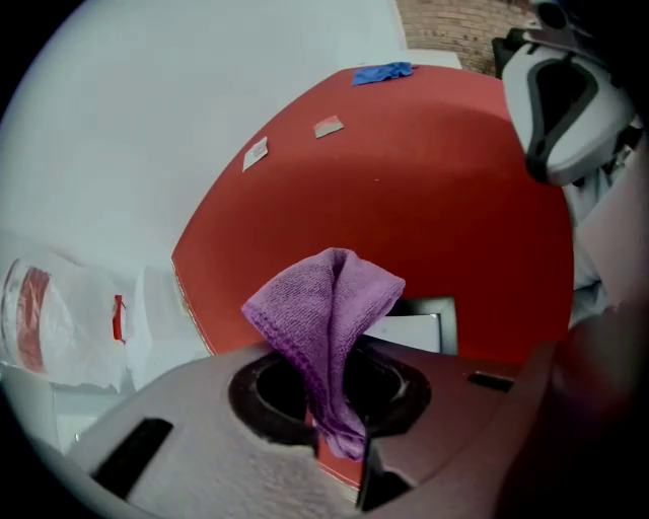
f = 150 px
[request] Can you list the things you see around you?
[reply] I see a purple cloth, a red surface, a small blue item, two small pale pieces, a clear plastic bag or container, a white and black device, and a patch of brick wall.
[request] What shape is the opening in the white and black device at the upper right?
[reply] It is a rounded, elongated loop that narrows toward one end.
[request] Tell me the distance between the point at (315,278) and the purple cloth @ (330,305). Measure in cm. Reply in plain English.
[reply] Around 1.9 centimetres.
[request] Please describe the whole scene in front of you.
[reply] My gripper is in the foreground with a fuzzy, folded piece of fabric at its jaws, above a broad red surface. Some small flat items lie near the far edge of that surface, and there is clear plastic off to the left. A pale wall or floor fills the upper left, with some brickwork and a white and black device toward the upper right.
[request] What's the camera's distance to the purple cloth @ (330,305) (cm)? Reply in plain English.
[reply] About 9.2 centimetres.
